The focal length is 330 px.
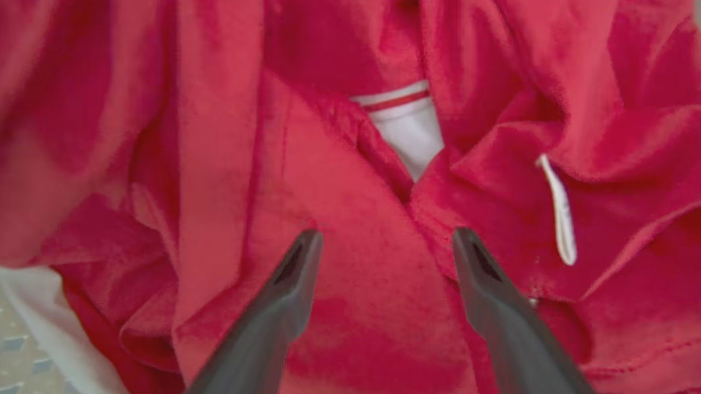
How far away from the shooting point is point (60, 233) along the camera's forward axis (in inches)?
5.30

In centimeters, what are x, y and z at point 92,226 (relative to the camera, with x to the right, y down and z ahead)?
(-10.5, 1.2, 13.7)

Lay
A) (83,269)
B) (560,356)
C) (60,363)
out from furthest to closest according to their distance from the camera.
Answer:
(83,269)
(60,363)
(560,356)

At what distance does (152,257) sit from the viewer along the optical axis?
0.464ft

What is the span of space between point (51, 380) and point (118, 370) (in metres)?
0.02

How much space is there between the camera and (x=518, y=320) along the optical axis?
62mm

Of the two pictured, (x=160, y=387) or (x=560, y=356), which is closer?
(x=560, y=356)

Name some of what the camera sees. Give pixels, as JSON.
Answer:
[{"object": "white panel", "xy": [407, 124]}]

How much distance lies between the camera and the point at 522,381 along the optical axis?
56mm

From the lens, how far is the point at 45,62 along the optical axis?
0.12 metres

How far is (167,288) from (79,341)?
37 millimetres

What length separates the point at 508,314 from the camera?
64 mm

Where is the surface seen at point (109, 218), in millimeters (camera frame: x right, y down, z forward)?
(-98, 9, 138)

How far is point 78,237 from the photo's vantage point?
136 mm

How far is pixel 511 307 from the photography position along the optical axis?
0.07 meters

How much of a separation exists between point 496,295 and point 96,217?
6.02 inches
